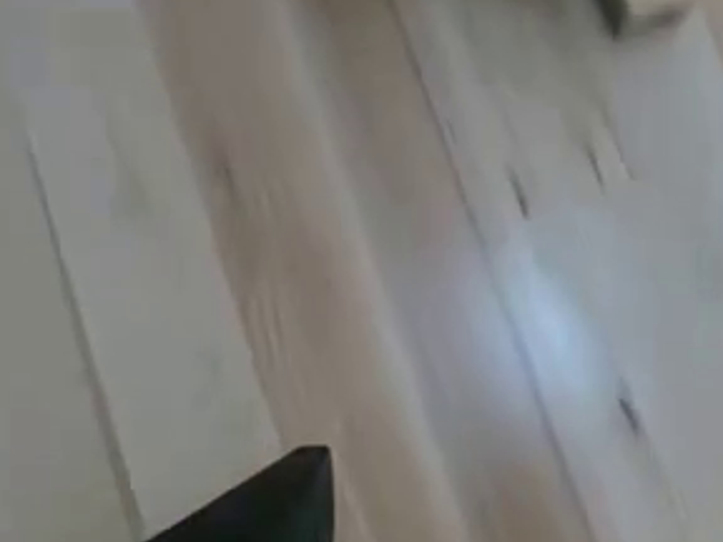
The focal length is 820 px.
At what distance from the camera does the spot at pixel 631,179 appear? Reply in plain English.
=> The distance from the camera to the spot at pixel 631,179 is 0.254 m.
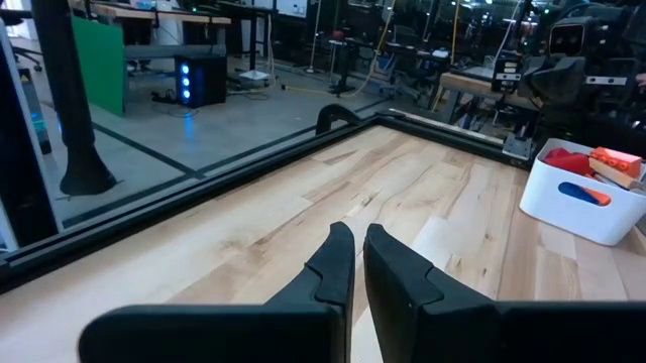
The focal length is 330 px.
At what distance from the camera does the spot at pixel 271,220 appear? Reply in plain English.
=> The distance from the camera to the spot at pixel 271,220 is 0.339 m.
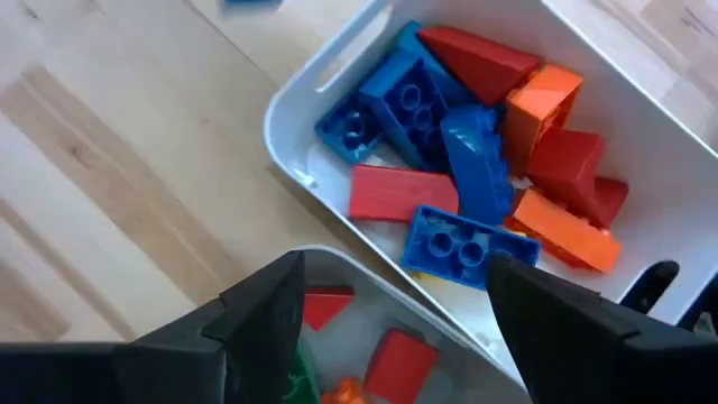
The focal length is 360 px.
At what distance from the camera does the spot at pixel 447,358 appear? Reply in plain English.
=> The distance from the camera to the spot at pixel 447,358 is 0.229 m.
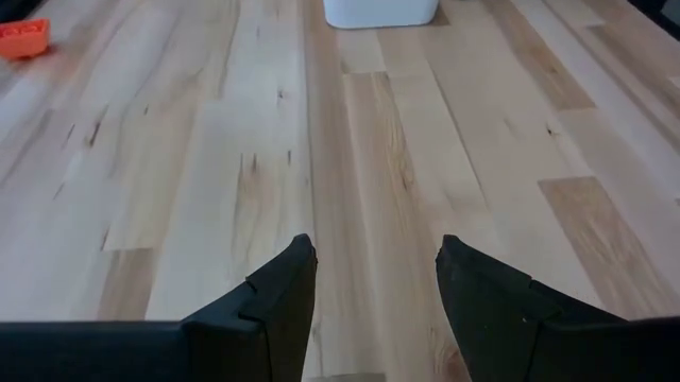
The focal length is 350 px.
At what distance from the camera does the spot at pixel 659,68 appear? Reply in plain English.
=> The distance from the camera to the spot at pixel 659,68 is 0.335 m.
